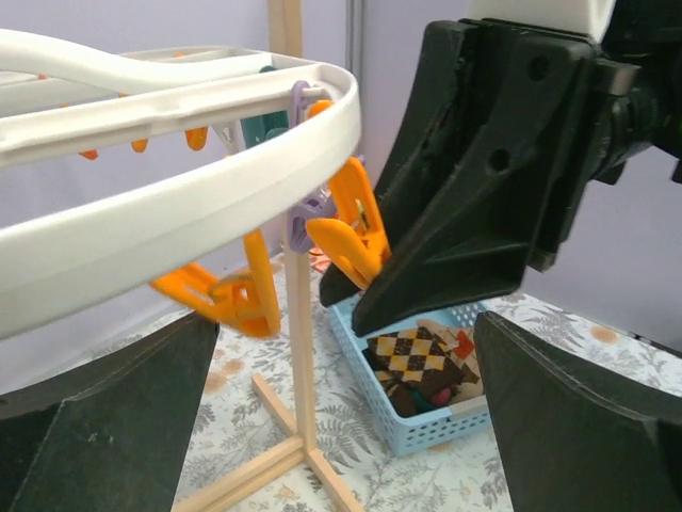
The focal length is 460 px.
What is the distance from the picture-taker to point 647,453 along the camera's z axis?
6.2cm

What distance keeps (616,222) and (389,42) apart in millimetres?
532

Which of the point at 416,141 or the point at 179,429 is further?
the point at 416,141

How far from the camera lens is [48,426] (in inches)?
2.70

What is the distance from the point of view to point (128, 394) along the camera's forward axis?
93mm

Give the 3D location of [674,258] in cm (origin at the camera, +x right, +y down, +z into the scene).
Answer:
(53.4, 0.4, 71.5)

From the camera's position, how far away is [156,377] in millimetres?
105

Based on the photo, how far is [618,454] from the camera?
0.226ft

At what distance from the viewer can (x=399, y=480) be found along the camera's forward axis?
52.4 centimetres

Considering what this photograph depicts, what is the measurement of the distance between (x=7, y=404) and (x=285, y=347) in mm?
645

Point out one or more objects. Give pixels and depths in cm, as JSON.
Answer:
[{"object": "basket", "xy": [432, 427], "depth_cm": 52.6}, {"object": "socks", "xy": [420, 357], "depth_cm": 60.7}]

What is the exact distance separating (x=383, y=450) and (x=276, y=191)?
523mm

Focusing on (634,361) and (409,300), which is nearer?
(409,300)

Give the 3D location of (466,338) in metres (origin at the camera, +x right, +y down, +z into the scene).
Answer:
(0.183, 0.121, 0.662)

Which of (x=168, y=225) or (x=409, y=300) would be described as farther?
(x=409, y=300)

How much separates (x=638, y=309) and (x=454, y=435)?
1.509ft

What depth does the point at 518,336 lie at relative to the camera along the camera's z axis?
0.11m

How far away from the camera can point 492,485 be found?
20.35 inches
